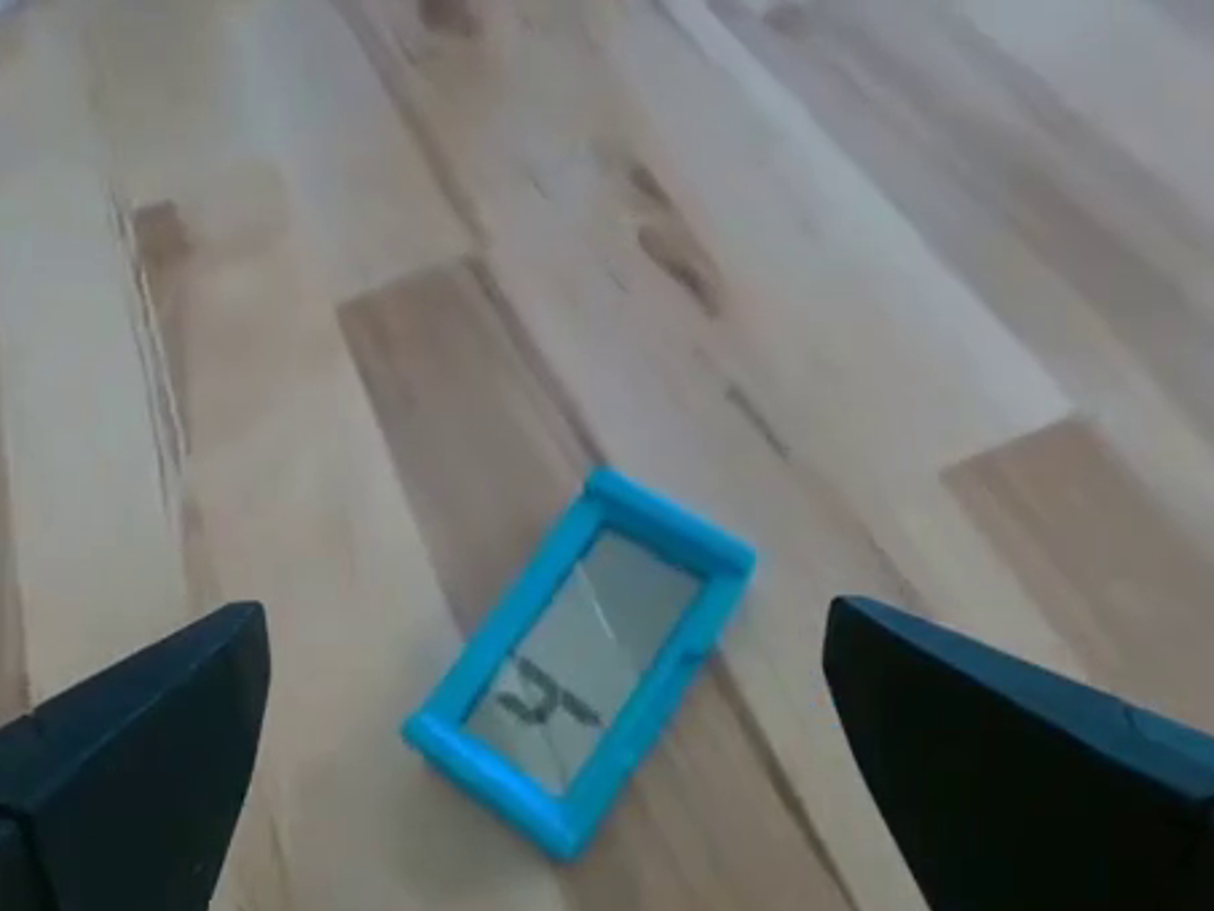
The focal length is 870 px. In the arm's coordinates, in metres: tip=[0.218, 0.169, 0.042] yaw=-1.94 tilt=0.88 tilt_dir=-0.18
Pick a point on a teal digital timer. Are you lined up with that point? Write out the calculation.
Teal digital timer: at (558, 695)
Where the gripper would land if lowered vertically: (603, 720)
Error right in the image ≈ -0.009 m
Error up in the image ≈ 0.007 m
Image right, in the arm's axes = (cos(yaw), sin(yaw)) = (cos(-1.94), sin(-1.94)) = (-0.361, -0.933)
Image up, in the arm's axes = (-sin(yaw), cos(yaw)) = (0.933, -0.361)
Move = error right × image right + error up × image up = -0.009 × (-0.361, -0.933) + 0.007 × (0.933, -0.361) = (0.010, 0.006) m
Target = tip + move = (0.218, 0.169) + (0.010, 0.006) = (0.228, 0.175) m
Length of the move = √(0.010² + 0.006²) = 0.012 m
Lined up (within 0.02 m)? 0.012 < 0.02, so yes
